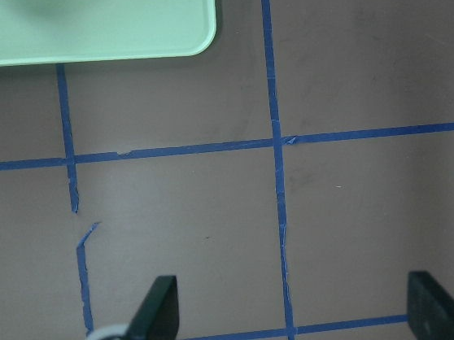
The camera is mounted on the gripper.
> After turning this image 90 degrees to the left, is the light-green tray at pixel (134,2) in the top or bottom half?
bottom
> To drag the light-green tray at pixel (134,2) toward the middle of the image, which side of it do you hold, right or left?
right
